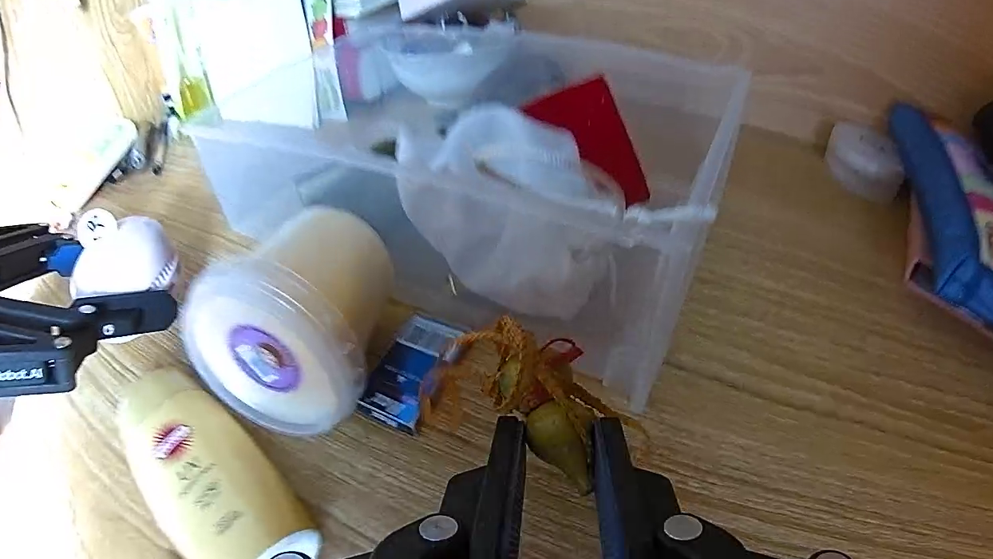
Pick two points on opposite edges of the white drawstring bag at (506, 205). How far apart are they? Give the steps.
True span: about 6.1 cm
Endpoints: (445, 260), (576, 145)
Span in pixels = sqrt((576 - 445)^2 + (260 - 145)^2) = 174 px
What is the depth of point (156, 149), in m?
0.328
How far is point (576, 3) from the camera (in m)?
0.331
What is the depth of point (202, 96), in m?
0.337
